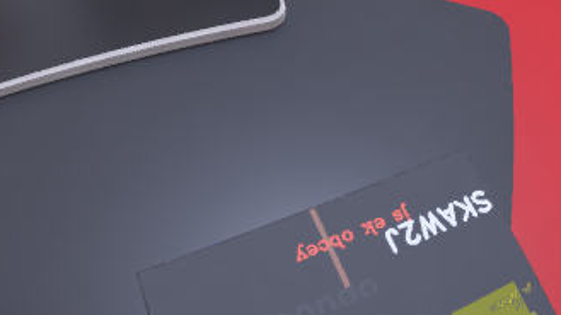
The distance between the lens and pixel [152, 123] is 19.9 cm.
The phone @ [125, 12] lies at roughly 22.4 cm from the camera.
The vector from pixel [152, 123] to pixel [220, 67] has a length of 3.9 cm.
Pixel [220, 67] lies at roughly 21.4 cm from the camera.
